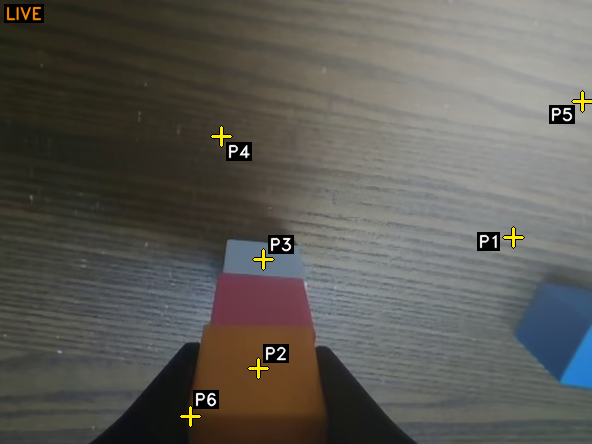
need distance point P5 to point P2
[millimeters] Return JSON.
{"result_mm": 136}
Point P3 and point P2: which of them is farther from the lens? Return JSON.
{"result": "point P3"}
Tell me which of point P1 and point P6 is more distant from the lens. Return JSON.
{"result": "point P1"}
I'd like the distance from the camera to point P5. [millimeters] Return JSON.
{"result_mm": 141}
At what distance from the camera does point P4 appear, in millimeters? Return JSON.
{"result_mm": 129}
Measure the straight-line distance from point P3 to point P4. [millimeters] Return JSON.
{"result_mm": 43}
